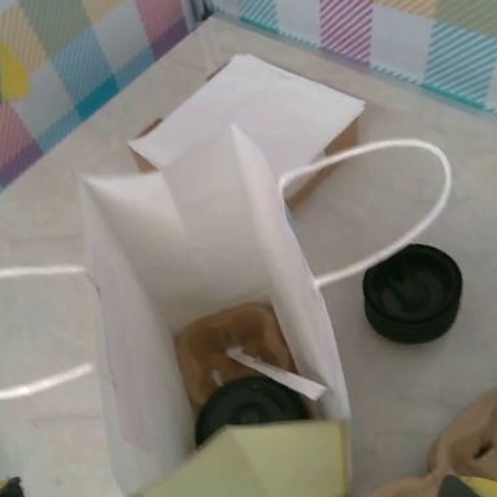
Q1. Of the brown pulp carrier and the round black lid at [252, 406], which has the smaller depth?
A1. The round black lid.

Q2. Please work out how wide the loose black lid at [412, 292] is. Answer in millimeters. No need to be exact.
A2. 86 mm.

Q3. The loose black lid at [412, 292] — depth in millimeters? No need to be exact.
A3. 494 mm.

